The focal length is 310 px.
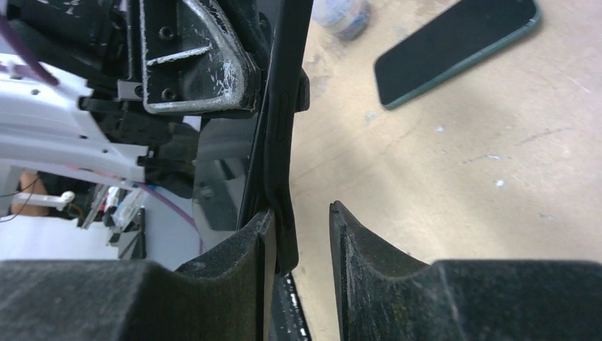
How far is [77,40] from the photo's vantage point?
0.201m

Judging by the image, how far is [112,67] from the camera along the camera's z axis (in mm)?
229

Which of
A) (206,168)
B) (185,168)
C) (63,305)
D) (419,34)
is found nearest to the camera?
(63,305)

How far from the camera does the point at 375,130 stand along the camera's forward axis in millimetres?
330

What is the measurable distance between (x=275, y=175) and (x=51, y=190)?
5.955 feet

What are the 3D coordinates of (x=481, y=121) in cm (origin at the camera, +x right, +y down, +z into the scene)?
(14.3, -4.4, 25.1)

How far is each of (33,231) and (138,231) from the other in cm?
252.7

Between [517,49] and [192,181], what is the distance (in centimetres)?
36.5

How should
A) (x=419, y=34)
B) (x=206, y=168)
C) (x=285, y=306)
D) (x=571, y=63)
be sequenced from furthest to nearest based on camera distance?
(x=285, y=306), (x=419, y=34), (x=571, y=63), (x=206, y=168)

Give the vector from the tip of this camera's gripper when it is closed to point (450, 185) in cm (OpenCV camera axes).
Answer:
(12.1, -0.7, 10.6)

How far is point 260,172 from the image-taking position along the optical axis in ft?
0.399

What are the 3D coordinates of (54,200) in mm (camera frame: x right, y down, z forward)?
(-1178, 117, 1420)

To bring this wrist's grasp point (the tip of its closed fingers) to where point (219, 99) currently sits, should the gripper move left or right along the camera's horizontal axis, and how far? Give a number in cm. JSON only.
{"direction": "left", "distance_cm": 3.1}

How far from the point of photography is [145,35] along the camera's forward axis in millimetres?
144

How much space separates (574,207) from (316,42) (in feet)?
1.224

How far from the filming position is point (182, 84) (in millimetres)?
152

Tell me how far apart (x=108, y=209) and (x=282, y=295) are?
108.9 cm

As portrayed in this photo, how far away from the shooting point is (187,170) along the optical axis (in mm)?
384

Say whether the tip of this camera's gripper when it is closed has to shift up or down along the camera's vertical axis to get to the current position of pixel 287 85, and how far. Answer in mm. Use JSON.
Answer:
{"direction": "up", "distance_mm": 46}

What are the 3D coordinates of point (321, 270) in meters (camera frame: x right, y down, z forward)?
(0.015, 0.102, 0.332)

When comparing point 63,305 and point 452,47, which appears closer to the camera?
point 63,305

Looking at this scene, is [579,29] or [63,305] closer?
[63,305]

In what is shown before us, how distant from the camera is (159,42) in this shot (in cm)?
14.7

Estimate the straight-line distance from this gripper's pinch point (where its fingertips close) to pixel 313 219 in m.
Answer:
0.215

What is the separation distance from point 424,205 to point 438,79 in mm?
118

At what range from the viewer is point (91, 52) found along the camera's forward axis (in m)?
0.209

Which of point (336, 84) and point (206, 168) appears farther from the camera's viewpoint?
point (336, 84)
